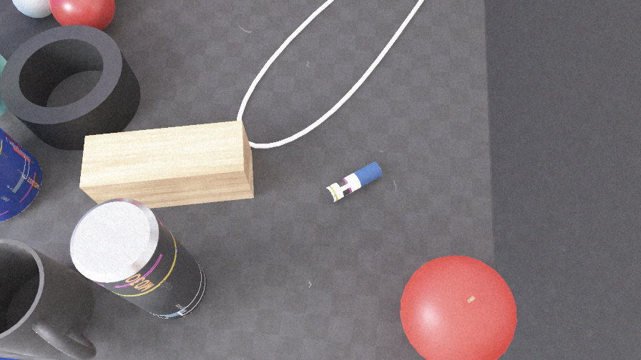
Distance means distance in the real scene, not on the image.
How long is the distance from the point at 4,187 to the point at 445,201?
0.372 metres

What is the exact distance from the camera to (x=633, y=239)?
108.6 cm

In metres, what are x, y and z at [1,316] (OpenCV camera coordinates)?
(-0.254, 0.109, 0.405)

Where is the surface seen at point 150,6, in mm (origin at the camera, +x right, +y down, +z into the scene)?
(-185, -190, 555)

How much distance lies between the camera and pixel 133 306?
0.417m

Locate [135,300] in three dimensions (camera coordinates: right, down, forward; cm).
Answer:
(-12.3, 8.0, 33.9)

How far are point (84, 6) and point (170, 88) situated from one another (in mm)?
112

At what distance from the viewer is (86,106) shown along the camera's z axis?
0.444 metres

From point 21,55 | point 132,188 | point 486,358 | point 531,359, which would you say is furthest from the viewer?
point 531,359

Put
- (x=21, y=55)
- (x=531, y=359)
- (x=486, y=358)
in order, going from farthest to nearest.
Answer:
(x=531, y=359)
(x=21, y=55)
(x=486, y=358)

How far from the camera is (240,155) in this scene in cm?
41.1

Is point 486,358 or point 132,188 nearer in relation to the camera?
point 486,358

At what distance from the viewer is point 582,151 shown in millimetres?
1178

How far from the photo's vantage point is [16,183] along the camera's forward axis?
1.409ft

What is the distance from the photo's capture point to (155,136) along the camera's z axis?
0.421m

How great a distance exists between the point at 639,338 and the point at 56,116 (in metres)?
1.087

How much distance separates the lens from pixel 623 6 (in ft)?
4.449

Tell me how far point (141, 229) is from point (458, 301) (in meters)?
0.208

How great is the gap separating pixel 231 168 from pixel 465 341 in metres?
0.215

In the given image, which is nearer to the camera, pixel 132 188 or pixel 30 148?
pixel 132 188

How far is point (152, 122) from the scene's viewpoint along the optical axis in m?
0.492

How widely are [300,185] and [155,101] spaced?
17.2cm
